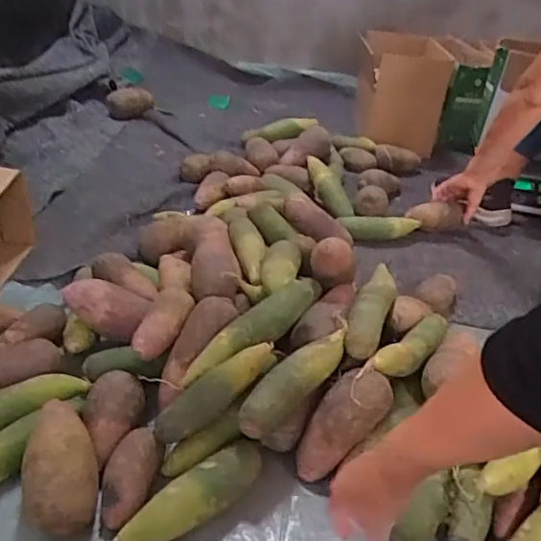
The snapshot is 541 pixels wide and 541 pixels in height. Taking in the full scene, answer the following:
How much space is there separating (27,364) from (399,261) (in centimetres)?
75.6

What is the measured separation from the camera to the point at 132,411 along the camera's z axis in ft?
2.48

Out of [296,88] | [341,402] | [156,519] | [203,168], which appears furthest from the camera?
[296,88]

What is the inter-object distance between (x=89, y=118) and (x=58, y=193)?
539 mm

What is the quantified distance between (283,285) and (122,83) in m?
1.41

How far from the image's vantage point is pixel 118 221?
4.047 ft

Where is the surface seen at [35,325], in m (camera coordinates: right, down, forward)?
(-0.361, 0.085, 0.867)

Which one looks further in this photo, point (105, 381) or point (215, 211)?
point (215, 211)

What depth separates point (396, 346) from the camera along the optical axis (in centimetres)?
79.8

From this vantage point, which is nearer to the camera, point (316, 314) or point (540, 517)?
point (540, 517)

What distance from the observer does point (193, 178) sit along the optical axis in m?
1.42

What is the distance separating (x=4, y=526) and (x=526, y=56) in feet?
4.60

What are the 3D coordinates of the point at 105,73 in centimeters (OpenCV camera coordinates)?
(-57.2, -68.2, 194.6)

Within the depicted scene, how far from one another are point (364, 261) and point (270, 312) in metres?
0.45

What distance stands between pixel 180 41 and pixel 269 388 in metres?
1.98

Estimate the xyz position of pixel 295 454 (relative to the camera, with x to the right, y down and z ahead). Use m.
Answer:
(0.033, 0.241, 0.737)

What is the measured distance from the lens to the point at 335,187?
1.39 m

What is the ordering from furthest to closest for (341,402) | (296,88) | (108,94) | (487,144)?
(296,88) > (108,94) > (487,144) > (341,402)

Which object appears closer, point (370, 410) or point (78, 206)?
point (370, 410)

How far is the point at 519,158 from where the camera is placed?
1329 millimetres

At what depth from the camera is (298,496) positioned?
716 millimetres

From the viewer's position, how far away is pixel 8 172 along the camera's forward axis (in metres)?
1.04

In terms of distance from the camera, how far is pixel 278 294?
80.1 cm
